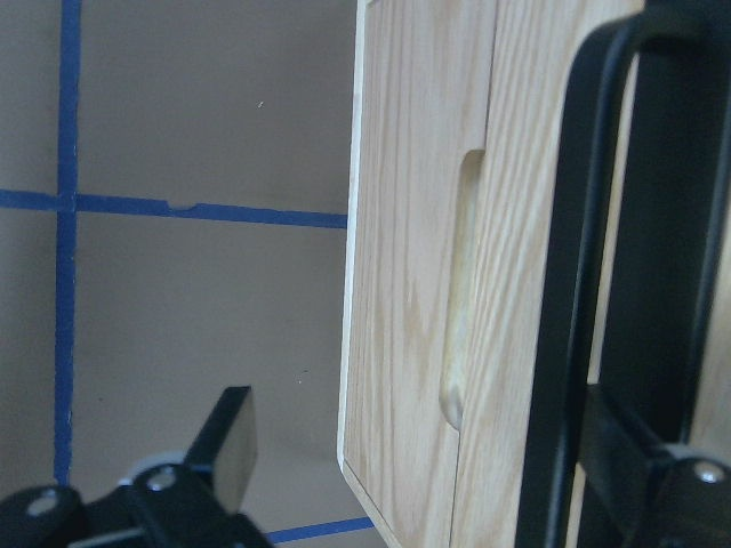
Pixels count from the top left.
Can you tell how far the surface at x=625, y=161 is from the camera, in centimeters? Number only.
13.9
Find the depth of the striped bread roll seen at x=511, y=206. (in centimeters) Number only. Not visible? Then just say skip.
skip
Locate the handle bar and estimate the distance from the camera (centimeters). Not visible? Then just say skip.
x=571, y=287, 12.8cm
